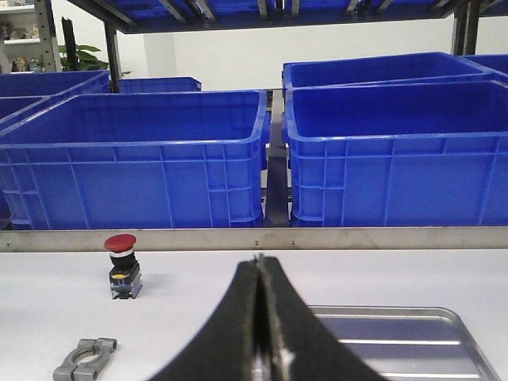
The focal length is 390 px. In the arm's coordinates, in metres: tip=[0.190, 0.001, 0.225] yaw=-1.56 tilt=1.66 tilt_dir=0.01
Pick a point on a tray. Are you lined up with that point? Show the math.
Tray: at (397, 342)
Where the gripper would land if lowered vertically: below the picture
Offset right in the picture ~ 0.126 m
Offset up in the picture ~ 0.240 m
Picture right, in the arm's axes = (cos(yaw), sin(yaw)) = (cos(-1.56), sin(-1.56)) = (0.011, -1.000)
Picture up, in the arm's axes = (-sin(yaw), cos(yaw)) = (1.000, 0.011)
Move = offset right * picture right + offset up * picture up = 0.126 * (0.011, -1.000) + 0.240 * (1.000, 0.011) = (0.241, -0.123) m
New position = tip + move = (0.190, 0.001) + (0.241, -0.123) = (0.431, -0.122) m
Length of the move = sqrt(0.241**2 + (-0.123)**2) = 0.271 m
Lined up (within 0.02 m)? 0.271 >= 0.02, so no
